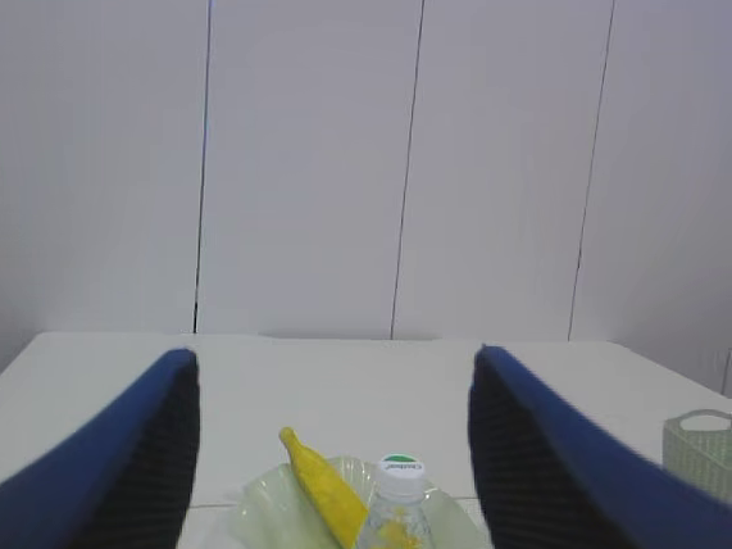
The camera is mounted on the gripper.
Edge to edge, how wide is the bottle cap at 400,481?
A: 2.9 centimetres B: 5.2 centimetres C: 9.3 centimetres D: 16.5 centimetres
A: 2.9 centimetres
